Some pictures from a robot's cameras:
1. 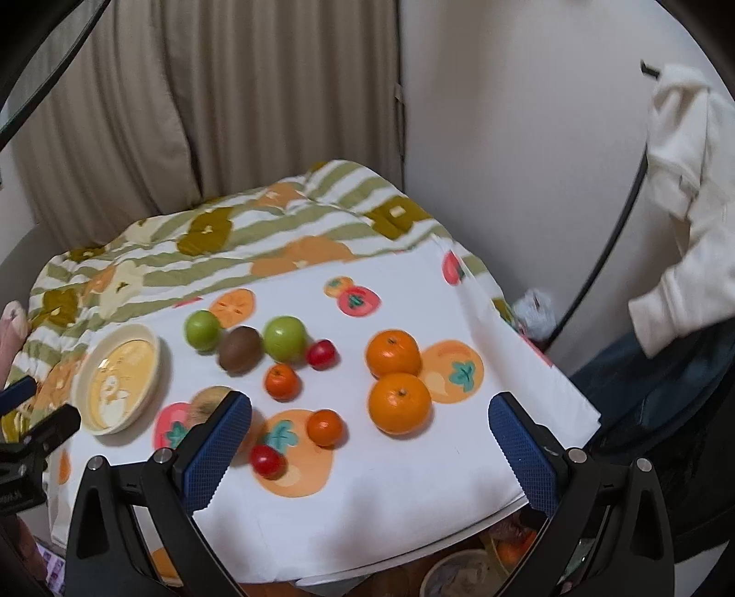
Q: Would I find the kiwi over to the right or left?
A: Left
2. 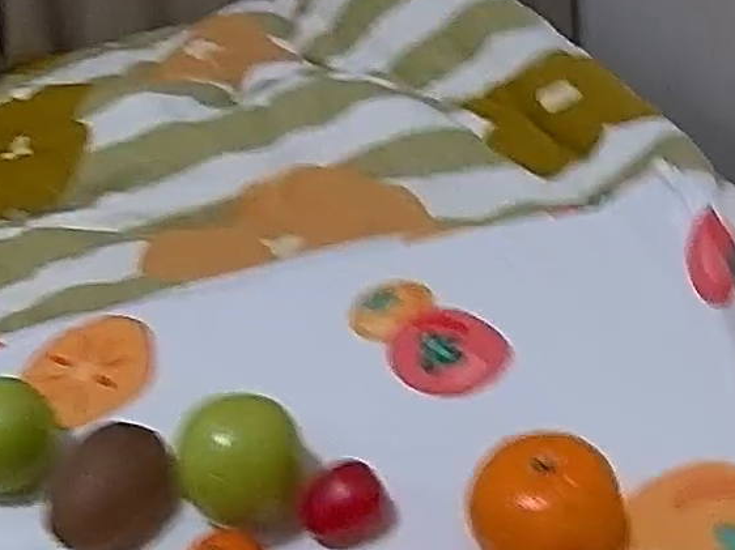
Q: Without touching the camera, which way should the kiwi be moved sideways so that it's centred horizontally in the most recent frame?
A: Right
